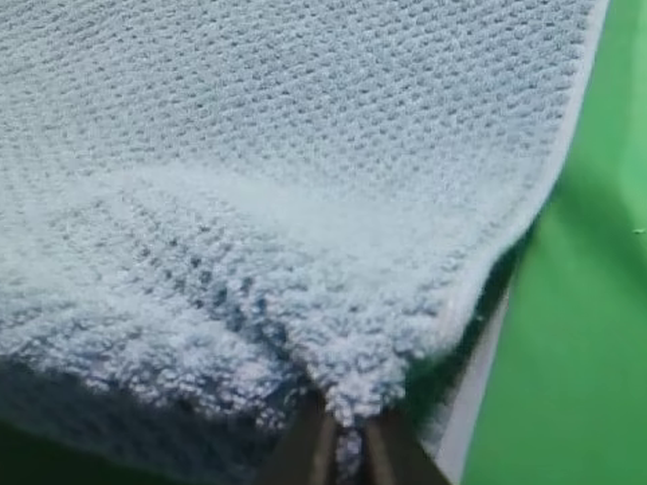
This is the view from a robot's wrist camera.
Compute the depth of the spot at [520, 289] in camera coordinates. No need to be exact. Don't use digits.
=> twenty-seven centimetres
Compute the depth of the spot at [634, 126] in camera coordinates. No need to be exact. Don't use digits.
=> twenty-nine centimetres
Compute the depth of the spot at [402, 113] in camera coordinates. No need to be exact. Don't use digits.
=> twenty-seven centimetres
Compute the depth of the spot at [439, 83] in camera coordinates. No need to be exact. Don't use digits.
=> twenty-seven centimetres
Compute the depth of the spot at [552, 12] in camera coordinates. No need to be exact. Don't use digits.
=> twenty-eight centimetres
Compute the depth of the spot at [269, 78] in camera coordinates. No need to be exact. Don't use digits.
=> twenty-eight centimetres
